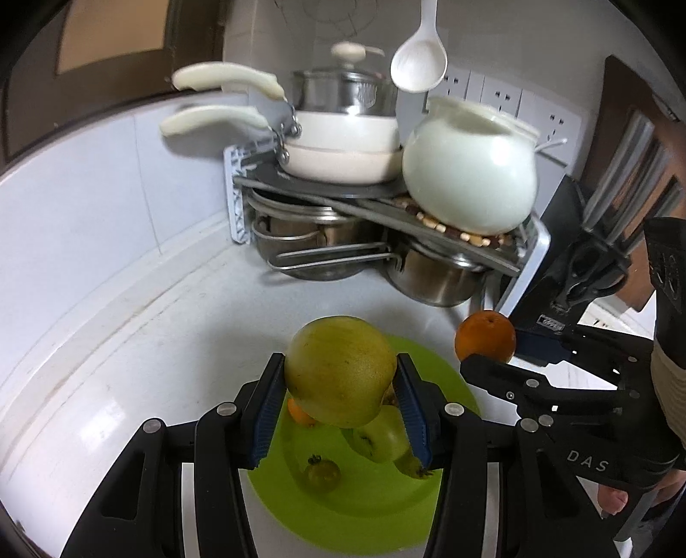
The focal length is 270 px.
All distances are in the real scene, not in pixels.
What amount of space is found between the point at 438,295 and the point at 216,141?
378mm

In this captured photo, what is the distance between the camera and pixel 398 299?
0.358 metres

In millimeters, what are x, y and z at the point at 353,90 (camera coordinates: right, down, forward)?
(12, -215, 247)

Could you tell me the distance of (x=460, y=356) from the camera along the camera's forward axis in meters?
0.146

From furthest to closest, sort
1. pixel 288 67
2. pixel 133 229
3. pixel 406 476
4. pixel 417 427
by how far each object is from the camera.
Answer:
pixel 288 67, pixel 133 229, pixel 406 476, pixel 417 427

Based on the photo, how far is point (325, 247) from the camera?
308 mm

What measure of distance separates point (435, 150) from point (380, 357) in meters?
0.197

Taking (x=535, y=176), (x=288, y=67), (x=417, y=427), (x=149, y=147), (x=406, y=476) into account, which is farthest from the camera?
(x=288, y=67)

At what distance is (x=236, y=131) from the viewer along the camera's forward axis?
33.0cm

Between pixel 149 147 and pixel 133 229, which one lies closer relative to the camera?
pixel 149 147

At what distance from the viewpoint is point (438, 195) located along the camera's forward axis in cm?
23.0

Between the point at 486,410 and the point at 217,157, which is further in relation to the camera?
the point at 217,157

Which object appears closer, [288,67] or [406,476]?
[406,476]

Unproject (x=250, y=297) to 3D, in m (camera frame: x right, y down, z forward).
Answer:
(-0.121, 0.024, 0.331)

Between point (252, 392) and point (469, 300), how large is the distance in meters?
0.366

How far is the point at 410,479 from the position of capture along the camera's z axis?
17.3 cm

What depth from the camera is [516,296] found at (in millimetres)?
230

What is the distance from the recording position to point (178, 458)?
57mm

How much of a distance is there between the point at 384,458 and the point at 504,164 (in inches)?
10.36

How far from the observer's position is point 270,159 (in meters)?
0.357

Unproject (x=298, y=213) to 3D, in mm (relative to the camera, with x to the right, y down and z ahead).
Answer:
(-50, -74, 289)

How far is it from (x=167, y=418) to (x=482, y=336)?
276 mm

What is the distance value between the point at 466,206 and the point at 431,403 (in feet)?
0.646
